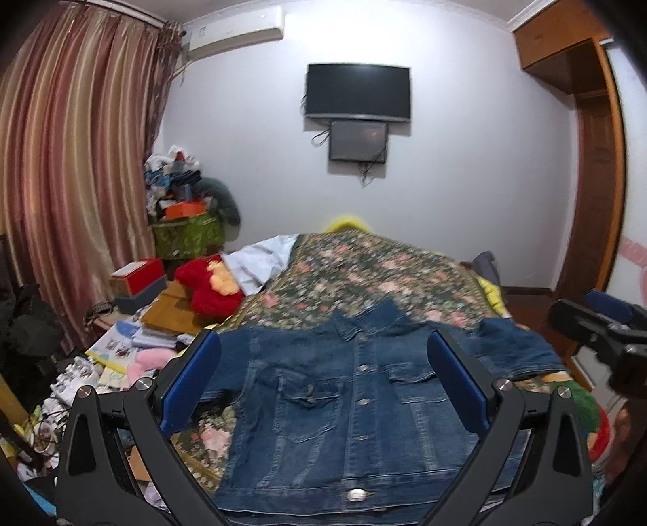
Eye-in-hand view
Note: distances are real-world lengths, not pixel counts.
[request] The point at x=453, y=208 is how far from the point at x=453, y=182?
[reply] Around 0.20 meters.
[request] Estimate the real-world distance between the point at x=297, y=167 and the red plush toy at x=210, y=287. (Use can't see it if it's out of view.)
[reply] Around 1.30 meters.
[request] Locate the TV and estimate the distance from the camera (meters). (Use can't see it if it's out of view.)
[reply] x=358, y=93, 1.43 meters
